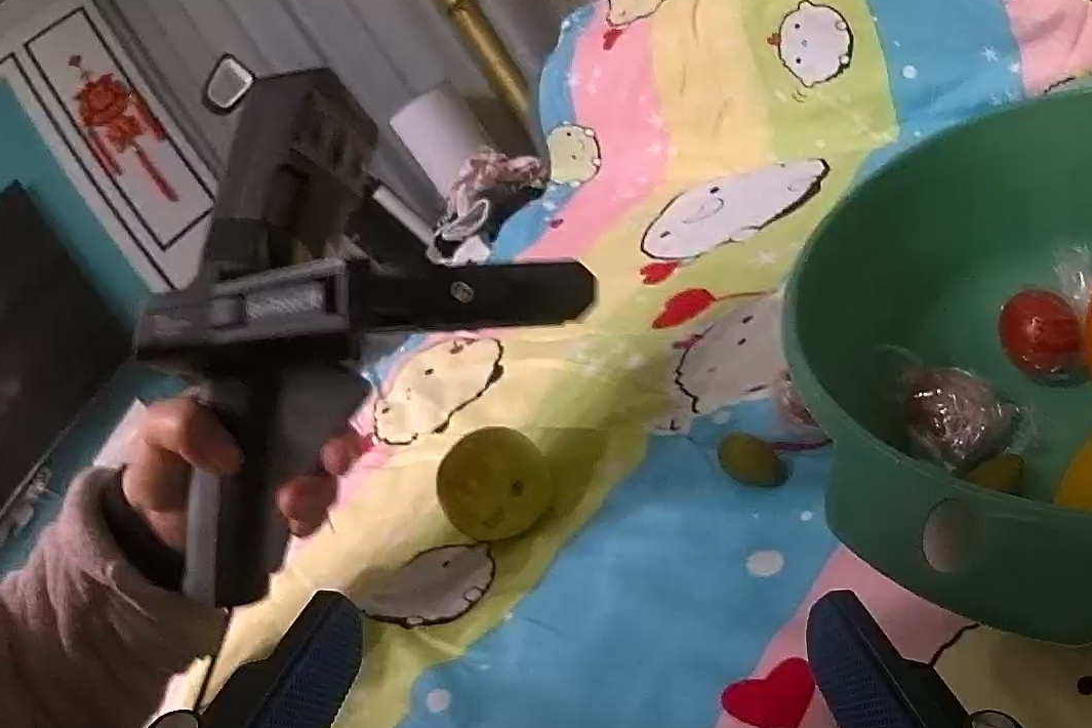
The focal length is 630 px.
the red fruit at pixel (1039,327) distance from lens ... 0.17 metres.
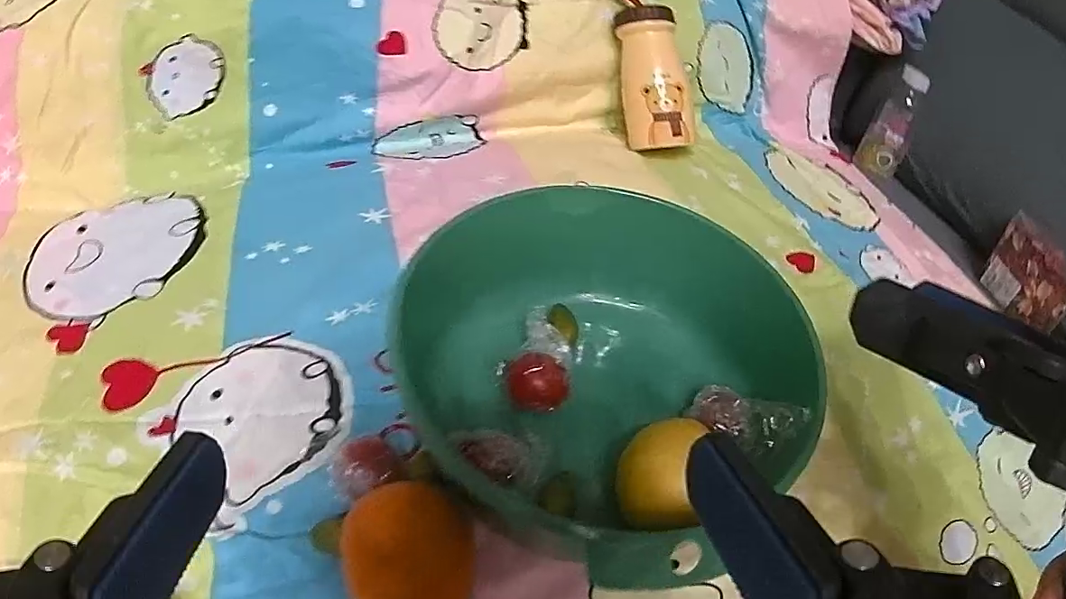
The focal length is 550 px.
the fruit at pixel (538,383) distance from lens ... 0.28 metres.
